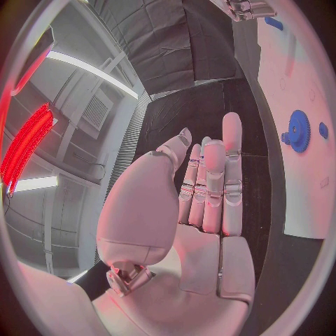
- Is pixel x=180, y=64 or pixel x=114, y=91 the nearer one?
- Going with pixel x=180, y=64.
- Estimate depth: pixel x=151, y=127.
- Roughly 45.4 inches.
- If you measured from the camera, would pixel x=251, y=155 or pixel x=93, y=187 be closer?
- Pixel x=251, y=155 is nearer.
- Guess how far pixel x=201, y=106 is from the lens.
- It's about 34.1 inches away.
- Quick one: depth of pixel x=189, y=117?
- Close to 35.9 inches.
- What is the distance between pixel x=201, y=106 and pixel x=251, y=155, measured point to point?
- About 23.7 inches.
